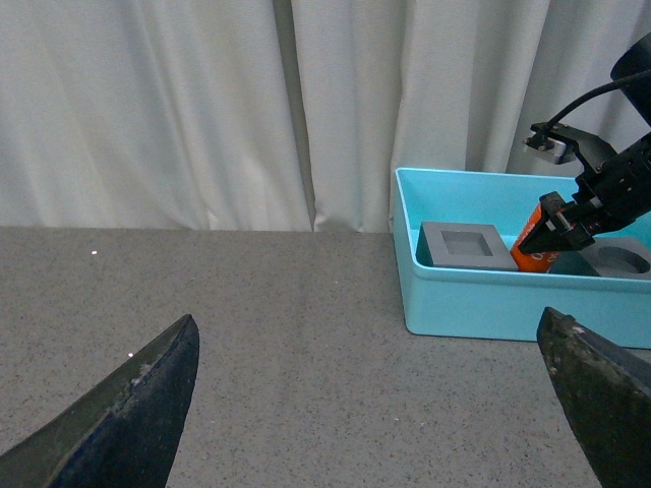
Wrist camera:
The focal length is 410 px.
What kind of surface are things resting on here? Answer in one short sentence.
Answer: They are on a flat, speckled grey-brown surface.
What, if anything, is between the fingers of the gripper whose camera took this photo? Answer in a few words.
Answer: Nothing; its fingers are empty.
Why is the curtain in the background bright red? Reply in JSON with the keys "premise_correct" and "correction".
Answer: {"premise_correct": false, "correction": "The curtain is white or pale grey, not bright red."}
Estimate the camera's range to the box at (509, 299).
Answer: 41.1 cm
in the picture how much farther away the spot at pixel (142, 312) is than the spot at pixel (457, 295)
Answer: 6.7 cm
